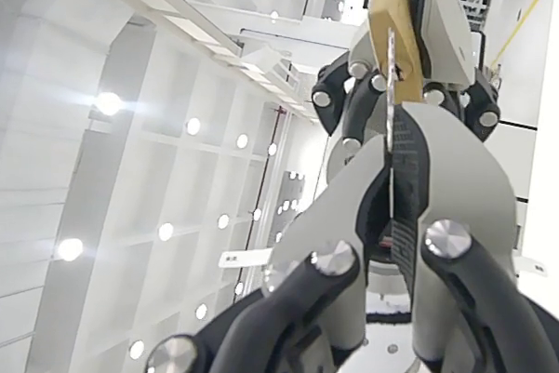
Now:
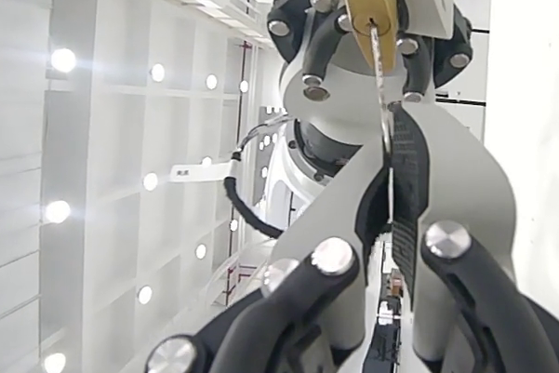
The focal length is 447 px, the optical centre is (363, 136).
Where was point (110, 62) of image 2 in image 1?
[151, 111]
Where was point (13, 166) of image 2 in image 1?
[38, 198]
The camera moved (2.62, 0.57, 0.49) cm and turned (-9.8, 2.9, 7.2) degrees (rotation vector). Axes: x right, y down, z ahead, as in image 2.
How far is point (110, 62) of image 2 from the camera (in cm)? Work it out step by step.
Same point in image 1: (151, 111)
Lens distortion: too large to triangulate
Depth by eye ~ 432.5 cm
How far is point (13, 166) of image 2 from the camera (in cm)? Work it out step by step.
Same point in image 1: (38, 198)
Lens distortion: too large to triangulate
Depth by eye ~ 335.1 cm
